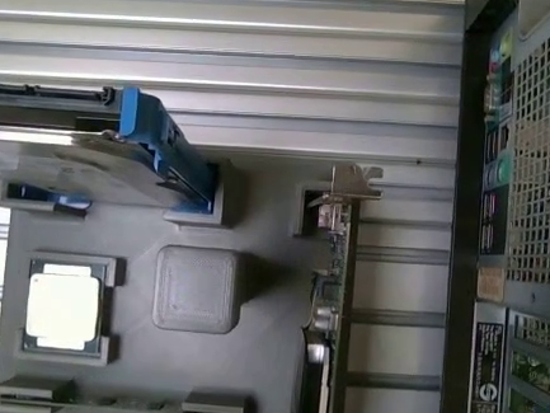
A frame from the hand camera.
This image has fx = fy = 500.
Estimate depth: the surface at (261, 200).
315 mm
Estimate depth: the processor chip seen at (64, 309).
297 mm
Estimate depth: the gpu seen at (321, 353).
229 mm
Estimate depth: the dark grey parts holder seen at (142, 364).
305 mm
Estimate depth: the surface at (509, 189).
256 mm
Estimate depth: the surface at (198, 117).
330 mm
